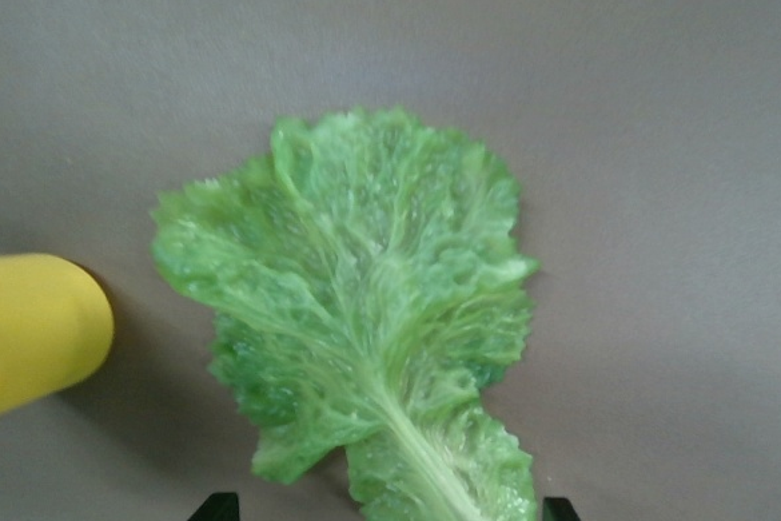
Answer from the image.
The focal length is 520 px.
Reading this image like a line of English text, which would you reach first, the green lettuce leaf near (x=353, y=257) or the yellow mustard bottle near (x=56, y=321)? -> The yellow mustard bottle
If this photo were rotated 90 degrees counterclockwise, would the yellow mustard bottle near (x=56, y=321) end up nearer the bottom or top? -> Bottom
